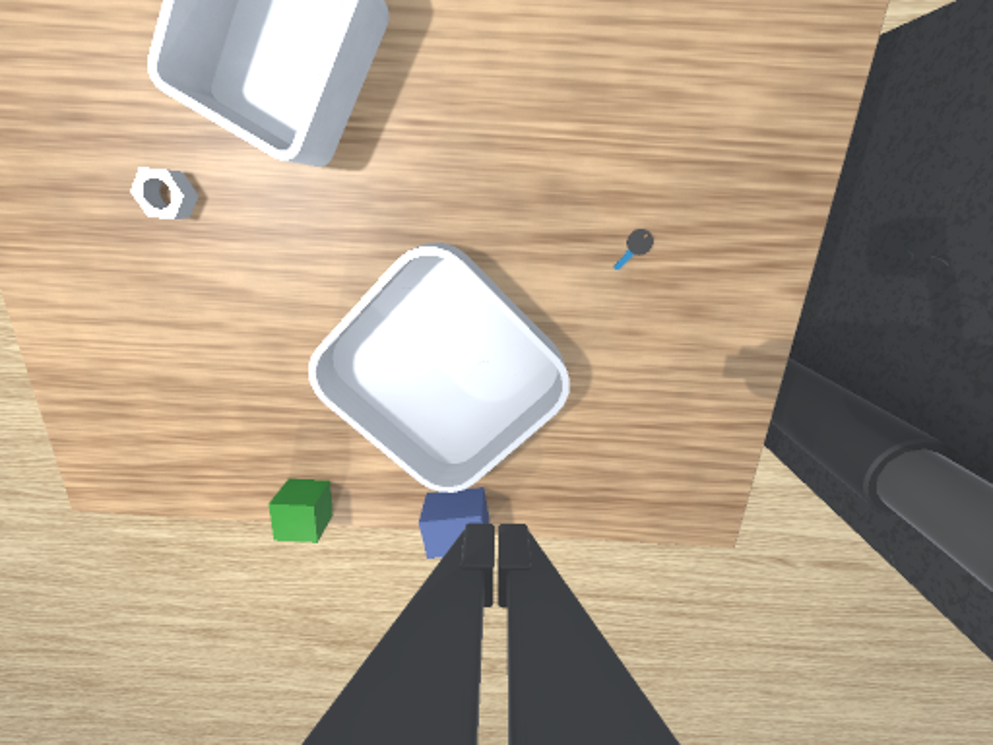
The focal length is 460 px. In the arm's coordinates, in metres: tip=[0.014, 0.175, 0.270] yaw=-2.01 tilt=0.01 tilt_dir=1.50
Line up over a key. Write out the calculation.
Key: at (637, 245)
Spot straight below the gripper: (504, 310)
Gap right in the image: about 0.117 m
Gap up in the image: about 0.050 m
Image right, in the arm's axes = (cos(yaw), sin(yaw)) = (cos(-2.01), sin(-2.01)) = (-0.425, -0.905)
Image up, in the arm's axes = (-sin(yaw), cos(yaw)) = (0.905, -0.425)
Move = gap right * image right + gap up * image up = 0.117 * (-0.425, -0.905) + 0.050 * (0.905, -0.425) = (-0.004, -0.127) m
Target = tip + move = (0.014, 0.175) + (-0.004, -0.127) = (0.010, 0.048) m
Length of the move = sqrt((-0.004)^2 + (-0.127)^2) = 0.127 m
Lined up before the move (within 0.02 m)? 0.127 >= 0.02, so no
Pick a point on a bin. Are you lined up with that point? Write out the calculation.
Bin: at (270, 66)
Spot straight below the gripper: (504, 310)
Gap right in the image: about -0.188 m
Gap up in the image: about 0.184 m
Image right, in the arm's axes = (cos(yaw), sin(yaw)) = (cos(-2.01), sin(-2.01)) = (-0.425, -0.905)
Image up, in the arm's axes = (-sin(yaw), cos(yaw)) = (0.905, -0.425)
Move = gap right * image right + gap up * image up = -0.188 * (-0.425, -0.905) + 0.184 * (0.905, -0.425) = (0.246, 0.092) m
Target = tip + move = (0.014, 0.175) + (0.246, 0.092) = (0.260, 0.267) m
Length of the move = sqrt(0.246^2 + 0.092^2) = 0.263 m
Lined up (within 0.02 m)? 0.263 >= 0.02, so no
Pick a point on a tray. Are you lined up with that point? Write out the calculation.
Tray: at (441, 369)
Spot straight below the gripper: (504, 310)
Gap right in the image: about -0.061 m
Gap up in the image: about -0.070 m
Image right, in the arm's axes = (cos(yaw), sin(yaw)) = (cos(-2.01), sin(-2.01)) = (-0.425, -0.905)
Image up, in the arm's axes = (-sin(yaw), cos(yaw)) = (0.905, -0.425)
Move = gap right * image right + gap up * image up = -0.061 * (-0.425, -0.905) + (-0.070) * (0.905, -0.425) = (-0.037, 0.085) m
Target = tip + move = (0.014, 0.175) + (-0.037, 0.085) = (-0.023, 0.260) m
Length of the move = sqrt((-0.037)^2 + 0.085^2) = 0.093 m
Lined up (within 0.02 m)? 0.093 >= 0.02, so no
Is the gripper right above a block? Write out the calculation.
Block: at (450, 518)
Spot straight below the gripper: (504, 310)
Gap right in the image: about -0.050 m
Gap up in the image: about -0.209 m
Image right, in the arm's axes = (cos(yaw), sin(yaw)) = (cos(-2.01), sin(-2.01)) = (-0.425, -0.905)
Image up, in the arm's axes = (-sin(yaw), cos(yaw)) = (0.905, -0.425)
Move = gap right * image right + gap up * image up = -0.050 * (-0.425, -0.905) + (-0.209) * (0.905, -0.425) = (-0.168, 0.134) m
Target = tip + move = (0.014, 0.175) + (-0.168, 0.134) = (-0.154, 0.309) m
Length of the move = sqrt((-0.168)^2 + 0.134^2) = 0.215 m
Lined up (within 0.02 m)? 0.215 >= 0.02, so no
